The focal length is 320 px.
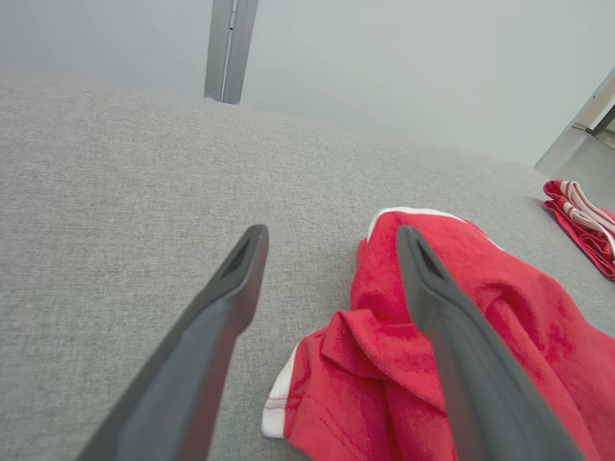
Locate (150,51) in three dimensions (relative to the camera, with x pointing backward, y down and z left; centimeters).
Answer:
(-58.7, -33.3, 29.0)

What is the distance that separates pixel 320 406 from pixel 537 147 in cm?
114.8

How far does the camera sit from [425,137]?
843mm

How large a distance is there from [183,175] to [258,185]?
2.27 inches

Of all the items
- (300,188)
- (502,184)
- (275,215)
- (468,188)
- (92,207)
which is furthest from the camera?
(502,184)

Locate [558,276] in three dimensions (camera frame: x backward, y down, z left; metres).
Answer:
(-0.312, 0.047, -0.257)

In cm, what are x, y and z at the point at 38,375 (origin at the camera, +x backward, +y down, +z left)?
(-14.0, 6.2, 11.5)

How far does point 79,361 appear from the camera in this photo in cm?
14.8

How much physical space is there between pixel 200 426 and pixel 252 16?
0.677 metres

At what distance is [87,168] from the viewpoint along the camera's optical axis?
0.229 m

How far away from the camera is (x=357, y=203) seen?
0.954 ft

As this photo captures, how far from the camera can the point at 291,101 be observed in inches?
27.84

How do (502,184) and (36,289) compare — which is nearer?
(36,289)

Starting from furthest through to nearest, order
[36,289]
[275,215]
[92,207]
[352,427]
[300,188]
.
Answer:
[300,188]
[275,215]
[92,207]
[36,289]
[352,427]

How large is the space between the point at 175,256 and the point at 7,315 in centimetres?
8.0

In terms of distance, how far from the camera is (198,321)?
7.2 cm

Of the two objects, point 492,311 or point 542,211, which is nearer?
point 492,311

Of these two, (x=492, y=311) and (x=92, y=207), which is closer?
(x=492, y=311)

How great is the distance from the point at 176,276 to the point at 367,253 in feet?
0.362

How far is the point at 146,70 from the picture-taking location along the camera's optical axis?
609mm

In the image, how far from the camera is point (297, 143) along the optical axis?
349mm

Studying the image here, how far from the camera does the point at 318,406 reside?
137 mm

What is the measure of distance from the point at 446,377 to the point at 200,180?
22.7 centimetres
